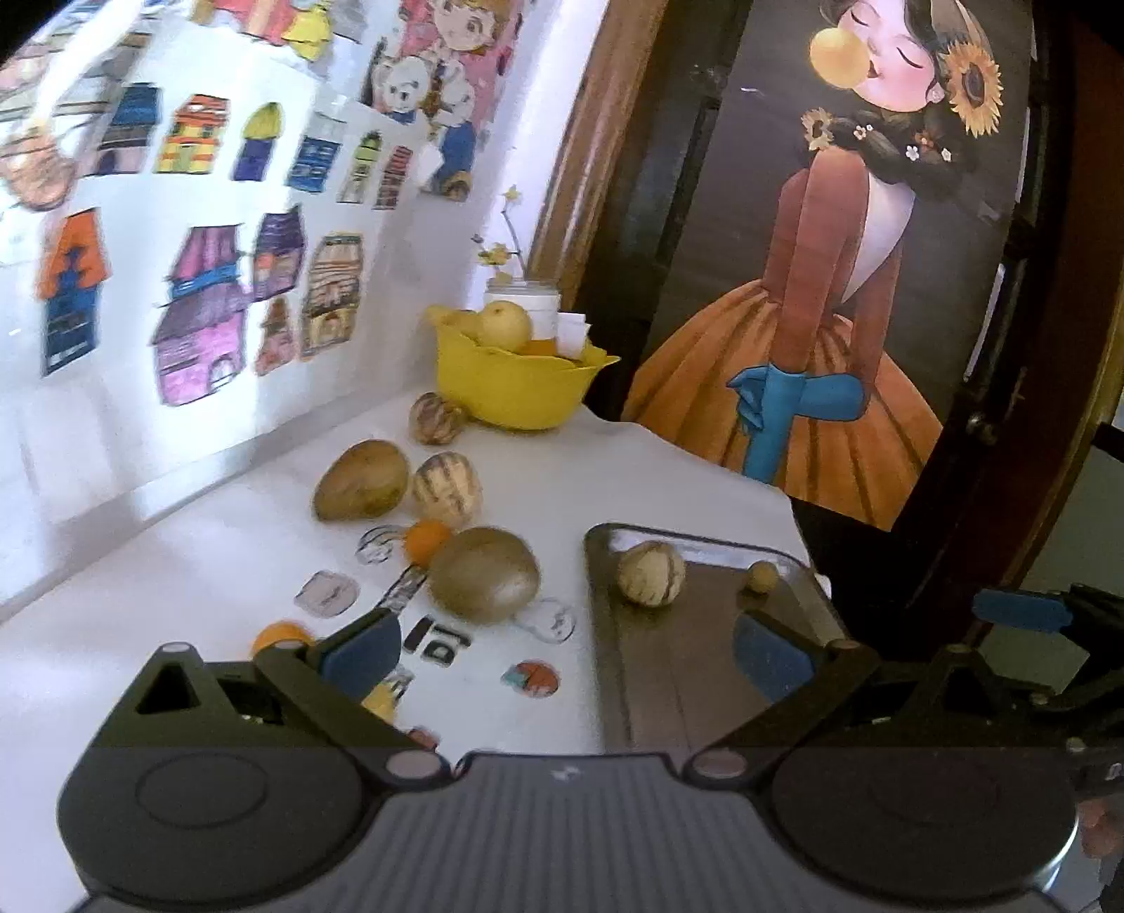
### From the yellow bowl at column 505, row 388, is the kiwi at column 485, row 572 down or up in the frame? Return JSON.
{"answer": "down"}

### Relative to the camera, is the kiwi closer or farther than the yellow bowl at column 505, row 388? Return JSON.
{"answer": "closer"}

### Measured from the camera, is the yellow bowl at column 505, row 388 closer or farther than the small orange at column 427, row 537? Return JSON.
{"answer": "farther"}

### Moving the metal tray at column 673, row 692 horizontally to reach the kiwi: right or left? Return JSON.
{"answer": "left"}

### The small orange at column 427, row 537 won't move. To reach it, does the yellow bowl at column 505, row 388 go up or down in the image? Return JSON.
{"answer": "down"}

